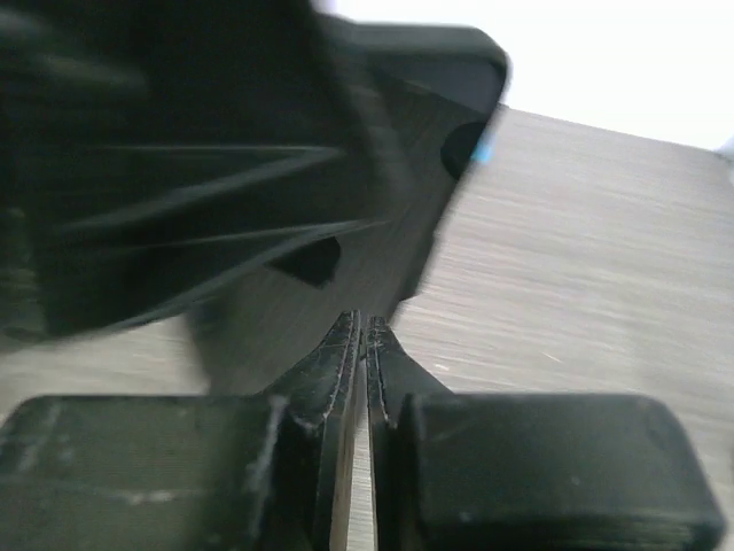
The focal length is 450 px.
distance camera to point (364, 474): 29 centimeters
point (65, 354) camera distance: 31 centimeters
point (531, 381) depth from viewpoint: 35 centimeters
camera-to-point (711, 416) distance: 35 centimeters
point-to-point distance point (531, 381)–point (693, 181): 40 centimeters
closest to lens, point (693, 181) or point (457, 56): Point (457, 56)
